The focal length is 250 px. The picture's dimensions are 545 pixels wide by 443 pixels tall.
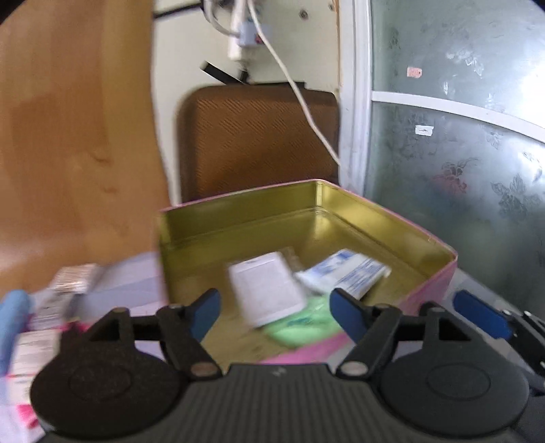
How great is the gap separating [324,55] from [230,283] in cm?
51.2

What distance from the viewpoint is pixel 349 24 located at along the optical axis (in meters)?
0.40

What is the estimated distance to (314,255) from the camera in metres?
0.36

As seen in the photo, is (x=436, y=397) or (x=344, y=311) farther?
(x=344, y=311)

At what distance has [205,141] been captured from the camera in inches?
15.86

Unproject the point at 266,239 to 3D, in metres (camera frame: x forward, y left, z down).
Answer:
(0.406, 0.020, 0.009)

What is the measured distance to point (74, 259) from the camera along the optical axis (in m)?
0.35

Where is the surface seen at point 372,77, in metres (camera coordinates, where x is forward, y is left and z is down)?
(0.440, -0.198, -0.335)

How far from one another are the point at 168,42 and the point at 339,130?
1.359 ft

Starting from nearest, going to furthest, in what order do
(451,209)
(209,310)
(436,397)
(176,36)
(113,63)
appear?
(436,397)
(209,310)
(113,63)
(176,36)
(451,209)

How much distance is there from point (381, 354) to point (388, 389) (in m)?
0.01

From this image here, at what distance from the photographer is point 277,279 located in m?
0.30

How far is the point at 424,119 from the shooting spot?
1.240ft

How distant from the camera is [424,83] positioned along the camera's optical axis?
0.35 metres

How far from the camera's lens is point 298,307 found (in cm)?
25.7

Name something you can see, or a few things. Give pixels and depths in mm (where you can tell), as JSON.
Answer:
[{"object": "white flat packet", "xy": [266, 290], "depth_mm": 284}, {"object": "white cable", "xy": [307, 112]}, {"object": "pink tin box", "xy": [439, 283], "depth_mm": 212}, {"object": "green packet", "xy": [300, 327]}, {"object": "frosted glass door", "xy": [460, 153]}]

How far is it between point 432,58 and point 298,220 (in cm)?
40.5
